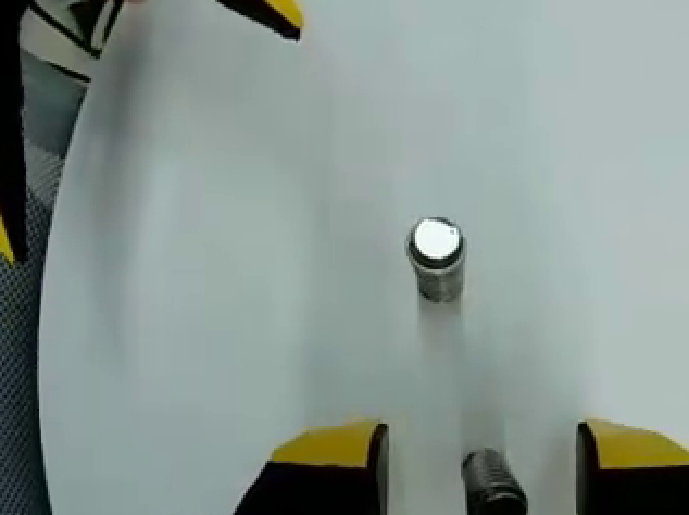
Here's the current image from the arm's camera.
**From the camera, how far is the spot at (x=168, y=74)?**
In camera coordinates, the spot at (x=168, y=74) has a depth of 0.227 m.

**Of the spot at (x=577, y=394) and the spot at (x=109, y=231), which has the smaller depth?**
Of the spot at (x=109, y=231) and the spot at (x=577, y=394), the one nearer the lens is the spot at (x=577, y=394).

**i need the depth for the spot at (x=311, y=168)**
Looking through the camera, the spot at (x=311, y=168) is about 0.192 m away.

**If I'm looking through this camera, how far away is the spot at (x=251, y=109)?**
In this image, the depth of the spot at (x=251, y=109) is roughly 0.207 m.

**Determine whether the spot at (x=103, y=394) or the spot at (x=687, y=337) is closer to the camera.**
Comparing how far the spot at (x=103, y=394) and the spot at (x=687, y=337) are from the camera, the nearer is the spot at (x=687, y=337).

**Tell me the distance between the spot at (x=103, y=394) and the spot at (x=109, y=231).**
distance from the spot at (x=103, y=394) to the spot at (x=109, y=231) is roughly 0.076 m

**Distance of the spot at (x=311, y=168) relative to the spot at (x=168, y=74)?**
The straight-line distance between the spot at (x=168, y=74) and the spot at (x=311, y=168) is 0.111 m.

